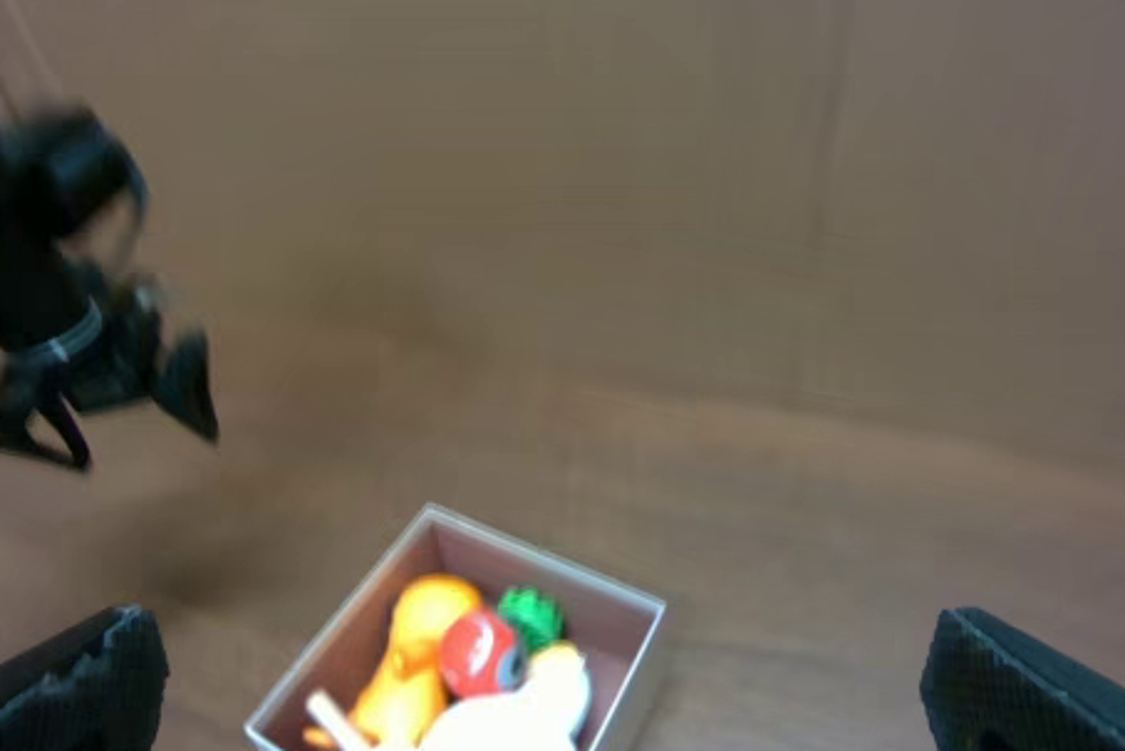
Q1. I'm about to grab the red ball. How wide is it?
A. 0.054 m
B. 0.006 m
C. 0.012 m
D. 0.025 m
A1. A

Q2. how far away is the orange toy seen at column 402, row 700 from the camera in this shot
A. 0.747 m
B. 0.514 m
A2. B

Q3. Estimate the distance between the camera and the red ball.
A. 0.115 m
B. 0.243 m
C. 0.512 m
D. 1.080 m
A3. C

